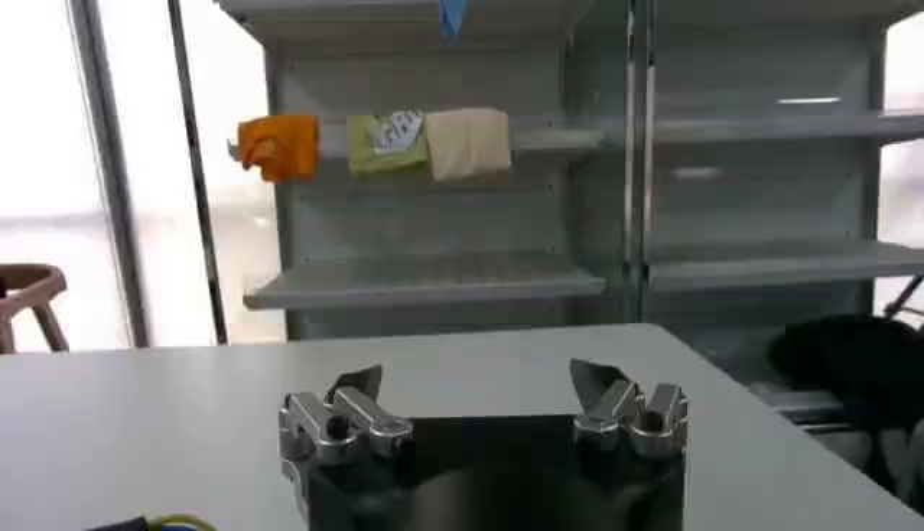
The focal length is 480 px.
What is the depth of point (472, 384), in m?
0.502
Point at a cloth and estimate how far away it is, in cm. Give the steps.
Pixel: (277, 139)
Edge pixels: (238, 148), (318, 148)
Size in pixels = 318 - 238 = 80 px
Physical size ≈ 19.0 cm
Depth = focal length × physical size / size in pixels = 480 × 19.0 / 80 = 114.0 cm
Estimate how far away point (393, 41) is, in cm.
137.6
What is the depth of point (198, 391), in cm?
51.3
